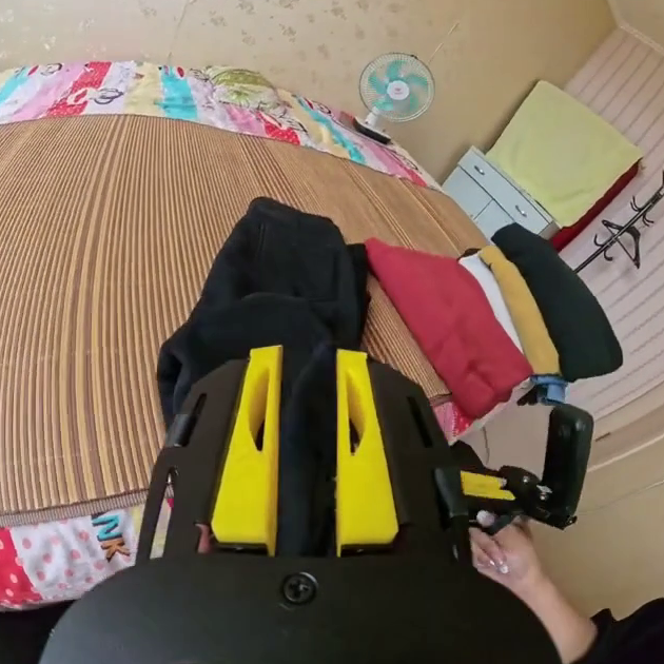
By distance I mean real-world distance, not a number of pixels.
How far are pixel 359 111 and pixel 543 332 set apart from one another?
1.87 metres

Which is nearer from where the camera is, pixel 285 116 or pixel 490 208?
pixel 285 116

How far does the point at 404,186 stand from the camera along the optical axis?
1181 millimetres

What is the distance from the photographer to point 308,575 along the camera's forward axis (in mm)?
44

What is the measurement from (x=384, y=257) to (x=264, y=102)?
3.441 ft

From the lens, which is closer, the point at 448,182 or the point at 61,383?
the point at 61,383

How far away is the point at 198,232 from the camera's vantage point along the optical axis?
1.498 feet

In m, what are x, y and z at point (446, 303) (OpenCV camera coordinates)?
(0.228, -0.060, 0.570)

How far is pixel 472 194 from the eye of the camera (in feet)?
7.49

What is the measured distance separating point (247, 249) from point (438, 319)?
364 mm

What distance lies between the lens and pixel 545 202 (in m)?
1.99

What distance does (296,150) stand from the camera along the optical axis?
90.6cm

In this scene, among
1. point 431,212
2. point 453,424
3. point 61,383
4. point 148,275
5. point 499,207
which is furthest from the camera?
point 499,207

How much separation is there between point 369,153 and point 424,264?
965mm

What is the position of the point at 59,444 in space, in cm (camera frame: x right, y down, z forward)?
(-26.0, 10.2, 19.5)

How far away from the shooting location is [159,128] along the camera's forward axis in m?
0.62

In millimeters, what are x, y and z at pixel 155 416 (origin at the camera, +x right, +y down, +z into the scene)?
(-181, 84, 262)

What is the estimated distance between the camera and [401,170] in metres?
1.33

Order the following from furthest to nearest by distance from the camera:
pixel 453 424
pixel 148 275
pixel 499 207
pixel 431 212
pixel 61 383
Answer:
pixel 499 207, pixel 431 212, pixel 453 424, pixel 148 275, pixel 61 383

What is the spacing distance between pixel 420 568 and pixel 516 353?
0.67m

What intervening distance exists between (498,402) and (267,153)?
887 mm

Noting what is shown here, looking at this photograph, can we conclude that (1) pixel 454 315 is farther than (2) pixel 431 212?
No

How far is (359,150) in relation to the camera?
49.43 inches
